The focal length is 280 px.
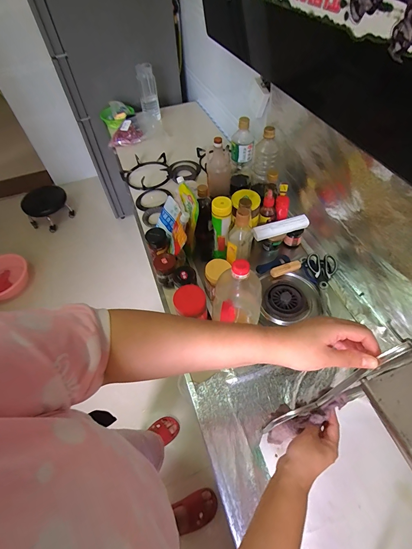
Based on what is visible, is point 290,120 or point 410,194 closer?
point 410,194

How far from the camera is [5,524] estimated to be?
18.6 centimetres

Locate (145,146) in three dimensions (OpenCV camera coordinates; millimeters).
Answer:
(-286, -603, 1311)

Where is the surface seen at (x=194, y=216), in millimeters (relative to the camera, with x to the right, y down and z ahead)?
(-33, -162, 777)

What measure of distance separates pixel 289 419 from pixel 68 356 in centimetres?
39.2

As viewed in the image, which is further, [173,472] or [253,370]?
[173,472]

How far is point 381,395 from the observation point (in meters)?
0.576

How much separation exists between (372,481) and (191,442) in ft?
2.806

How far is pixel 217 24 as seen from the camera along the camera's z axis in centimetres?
109.9

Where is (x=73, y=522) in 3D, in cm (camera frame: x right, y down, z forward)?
(-10.3, 19.2, 21.5)

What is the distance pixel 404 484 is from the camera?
500 millimetres

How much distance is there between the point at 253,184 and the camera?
100.4 centimetres

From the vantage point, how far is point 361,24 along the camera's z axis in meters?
0.294

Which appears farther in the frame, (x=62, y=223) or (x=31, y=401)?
(x=62, y=223)

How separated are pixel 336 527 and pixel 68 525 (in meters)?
0.500

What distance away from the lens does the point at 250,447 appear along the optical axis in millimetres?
590

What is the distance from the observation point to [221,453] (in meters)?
0.590

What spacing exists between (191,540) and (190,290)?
100.8 centimetres

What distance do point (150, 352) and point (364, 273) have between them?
66.9 cm

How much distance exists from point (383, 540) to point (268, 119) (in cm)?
108.9

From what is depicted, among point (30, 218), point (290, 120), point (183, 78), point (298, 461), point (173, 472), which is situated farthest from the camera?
point (30, 218)

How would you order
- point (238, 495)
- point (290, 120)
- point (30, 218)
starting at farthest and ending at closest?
point (30, 218), point (290, 120), point (238, 495)

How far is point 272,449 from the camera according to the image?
55.4cm
